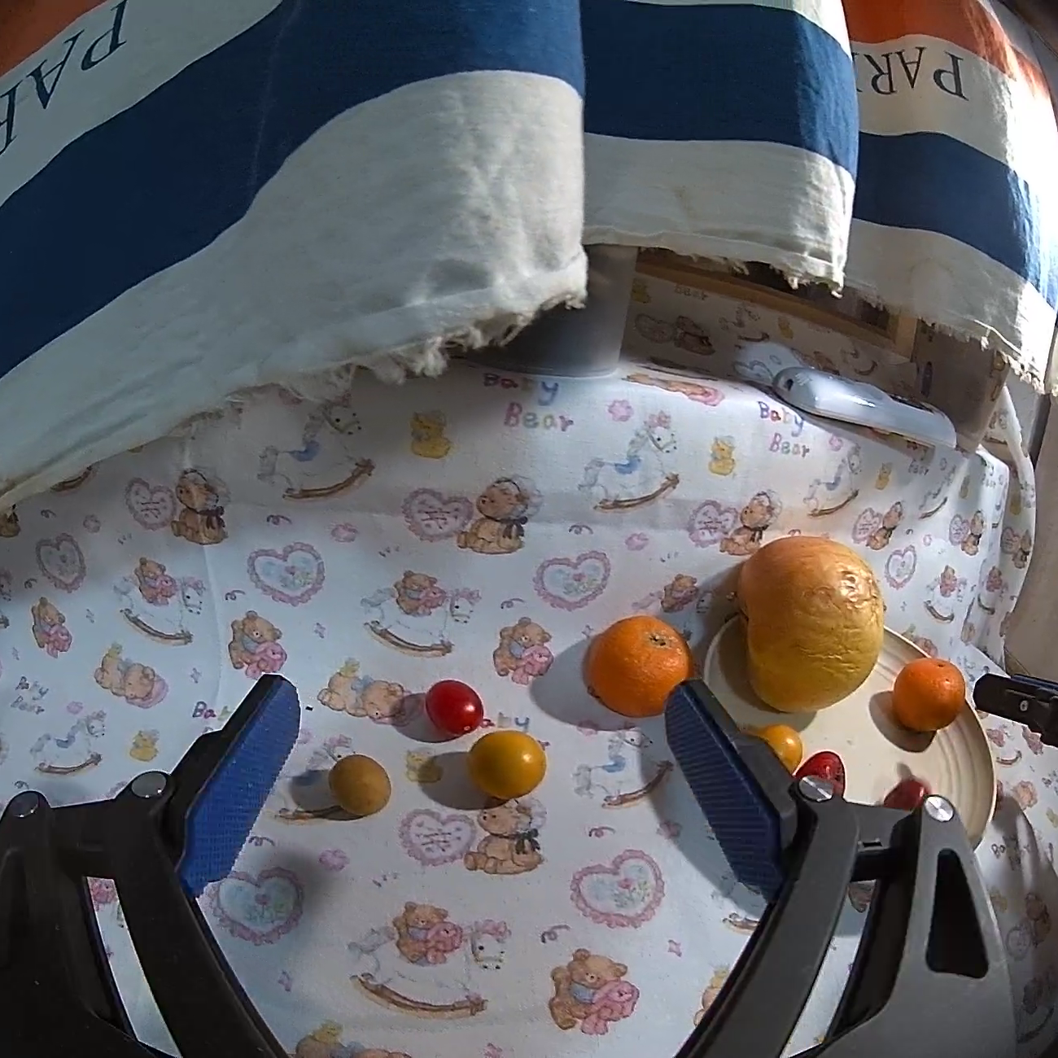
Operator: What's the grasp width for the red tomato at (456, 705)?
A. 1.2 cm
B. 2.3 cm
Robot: B
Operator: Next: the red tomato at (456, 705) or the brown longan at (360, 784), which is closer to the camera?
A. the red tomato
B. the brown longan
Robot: B
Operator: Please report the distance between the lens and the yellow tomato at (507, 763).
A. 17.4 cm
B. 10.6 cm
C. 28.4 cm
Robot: A
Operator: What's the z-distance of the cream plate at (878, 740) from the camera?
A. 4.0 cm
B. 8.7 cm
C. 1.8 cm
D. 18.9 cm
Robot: D
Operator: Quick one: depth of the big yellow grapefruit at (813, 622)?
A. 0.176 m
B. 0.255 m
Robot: A
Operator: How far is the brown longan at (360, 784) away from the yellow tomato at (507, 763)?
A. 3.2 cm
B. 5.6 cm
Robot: B
